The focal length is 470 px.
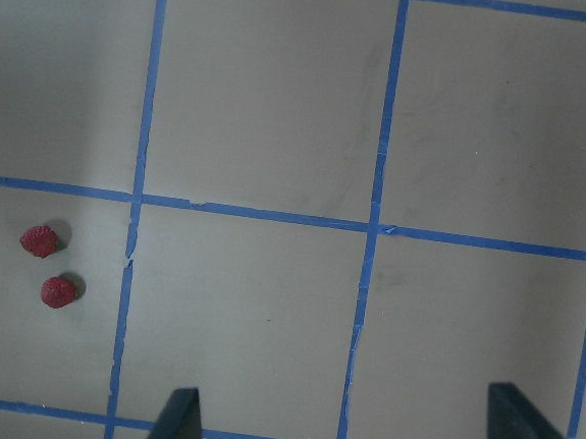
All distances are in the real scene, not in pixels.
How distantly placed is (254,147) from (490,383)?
34.4 centimetres

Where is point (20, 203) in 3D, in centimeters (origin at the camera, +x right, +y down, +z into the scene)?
(-28.2, -1.7, 49.7)

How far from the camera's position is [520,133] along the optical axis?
1.553ft

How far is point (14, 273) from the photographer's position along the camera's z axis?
0.499m

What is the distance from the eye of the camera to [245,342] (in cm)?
49.0

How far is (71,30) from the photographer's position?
1.611 feet

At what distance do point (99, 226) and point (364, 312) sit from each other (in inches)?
11.31

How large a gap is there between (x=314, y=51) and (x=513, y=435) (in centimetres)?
42.4

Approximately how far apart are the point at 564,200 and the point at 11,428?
62.1 cm

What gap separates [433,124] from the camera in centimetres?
47.7

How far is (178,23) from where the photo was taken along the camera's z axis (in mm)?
486

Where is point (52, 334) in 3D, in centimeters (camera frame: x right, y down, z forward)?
(-25.1, 12.0, 49.8)

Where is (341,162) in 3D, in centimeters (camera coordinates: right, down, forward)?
(5.0, -5.8, 48.2)

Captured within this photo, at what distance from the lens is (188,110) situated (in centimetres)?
48.7

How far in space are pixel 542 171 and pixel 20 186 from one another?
535mm

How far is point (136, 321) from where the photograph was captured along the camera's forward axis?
0.494 metres

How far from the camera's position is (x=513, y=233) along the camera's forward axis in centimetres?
47.6

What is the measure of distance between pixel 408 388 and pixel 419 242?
0.151 meters
